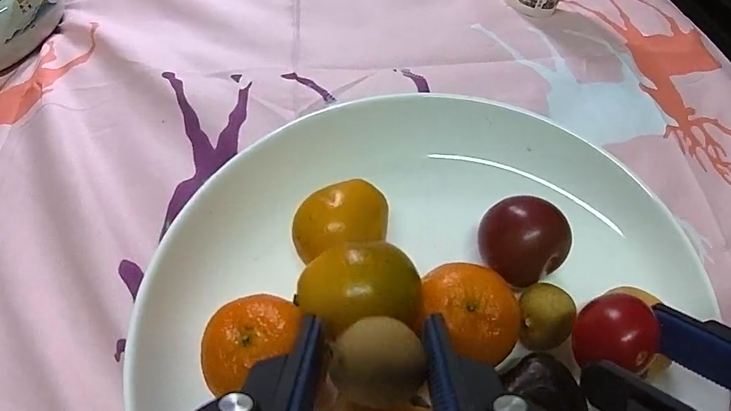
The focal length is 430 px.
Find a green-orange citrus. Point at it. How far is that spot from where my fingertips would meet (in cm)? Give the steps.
Where the fingertips would meet: at (369, 327), depth ≈ 13.1 cm
Green-orange citrus: at (360, 286), depth ≈ 13.4 cm
Forward = object depth − fingertip depth = 13.4 − 13.1 = 0.3 cm
Right of the fingertips ≈ -0.3 cm
Down from the fingertips ≈ -1.2 cm
Distance = √(forward² + right² + down²) = √(0.3² + (-0.3)² + (-1.2)²) = 1.3 cm
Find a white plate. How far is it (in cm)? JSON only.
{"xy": [441, 150], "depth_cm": 21.6}
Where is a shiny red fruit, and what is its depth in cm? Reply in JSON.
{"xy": [615, 338], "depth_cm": 11.4}
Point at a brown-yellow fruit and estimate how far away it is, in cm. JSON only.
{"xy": [378, 366], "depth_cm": 10.3}
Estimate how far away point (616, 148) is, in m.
0.24
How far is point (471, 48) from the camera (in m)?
0.29
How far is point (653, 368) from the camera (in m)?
0.14
